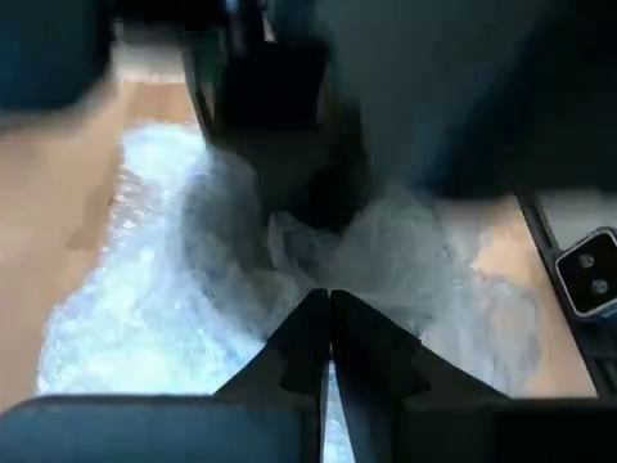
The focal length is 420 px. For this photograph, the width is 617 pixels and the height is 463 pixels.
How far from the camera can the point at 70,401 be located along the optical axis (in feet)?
0.110

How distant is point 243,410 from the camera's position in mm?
34

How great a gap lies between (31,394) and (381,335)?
0.606 feet

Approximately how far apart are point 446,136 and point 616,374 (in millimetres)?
274

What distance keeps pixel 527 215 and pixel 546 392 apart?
135 mm

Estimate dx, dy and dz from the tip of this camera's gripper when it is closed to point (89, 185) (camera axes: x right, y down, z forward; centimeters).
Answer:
(-14.4, -4.9, 14.7)

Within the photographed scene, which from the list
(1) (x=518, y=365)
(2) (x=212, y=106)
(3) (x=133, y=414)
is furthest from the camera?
(1) (x=518, y=365)

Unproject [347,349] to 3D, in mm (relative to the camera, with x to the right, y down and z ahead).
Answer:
(8, 24, 85)

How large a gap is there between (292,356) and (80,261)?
0.201 meters

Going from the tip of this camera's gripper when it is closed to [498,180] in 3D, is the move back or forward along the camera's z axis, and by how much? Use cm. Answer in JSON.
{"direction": "back", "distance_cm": 5.5}

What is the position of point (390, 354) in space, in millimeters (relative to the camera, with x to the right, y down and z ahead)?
(14, 21, 70)

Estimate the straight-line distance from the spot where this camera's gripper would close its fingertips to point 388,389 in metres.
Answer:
0.048

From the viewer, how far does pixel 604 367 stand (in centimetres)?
25.4

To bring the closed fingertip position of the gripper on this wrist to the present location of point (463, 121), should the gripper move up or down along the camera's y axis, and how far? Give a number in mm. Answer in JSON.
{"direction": "up", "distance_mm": 34}

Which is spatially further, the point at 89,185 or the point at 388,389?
the point at 89,185

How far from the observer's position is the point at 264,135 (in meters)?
0.111

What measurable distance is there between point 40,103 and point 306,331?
0.221ft

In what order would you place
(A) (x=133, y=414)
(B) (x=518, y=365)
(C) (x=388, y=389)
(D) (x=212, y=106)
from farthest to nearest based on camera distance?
(B) (x=518, y=365)
(D) (x=212, y=106)
(C) (x=388, y=389)
(A) (x=133, y=414)

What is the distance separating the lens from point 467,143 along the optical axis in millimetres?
53

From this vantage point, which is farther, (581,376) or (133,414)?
(581,376)

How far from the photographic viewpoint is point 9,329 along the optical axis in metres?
0.197

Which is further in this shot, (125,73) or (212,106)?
(125,73)

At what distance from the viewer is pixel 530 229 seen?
1.036ft

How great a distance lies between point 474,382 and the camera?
2.47 inches

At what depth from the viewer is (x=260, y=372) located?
0.207ft

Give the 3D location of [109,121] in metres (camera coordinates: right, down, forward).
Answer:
(-0.142, -0.079, 0.292)

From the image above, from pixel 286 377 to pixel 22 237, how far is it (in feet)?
0.751
